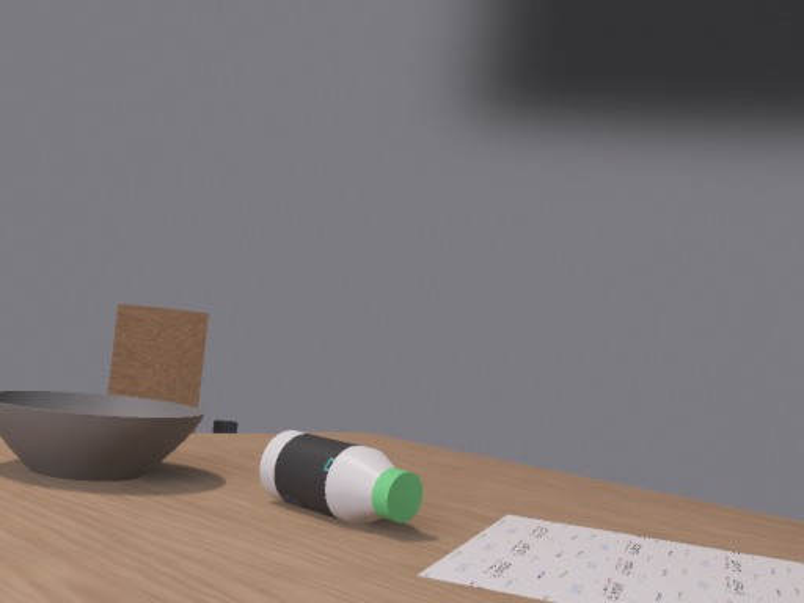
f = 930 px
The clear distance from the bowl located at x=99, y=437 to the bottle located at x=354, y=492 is 0.061 m.
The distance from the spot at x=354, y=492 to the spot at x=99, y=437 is 0.171 m.
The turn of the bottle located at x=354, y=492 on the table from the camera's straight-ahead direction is 45 deg.
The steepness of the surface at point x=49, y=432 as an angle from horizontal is 55 deg.
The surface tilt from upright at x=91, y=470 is 45 deg.
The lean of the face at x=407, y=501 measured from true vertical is 0 deg.
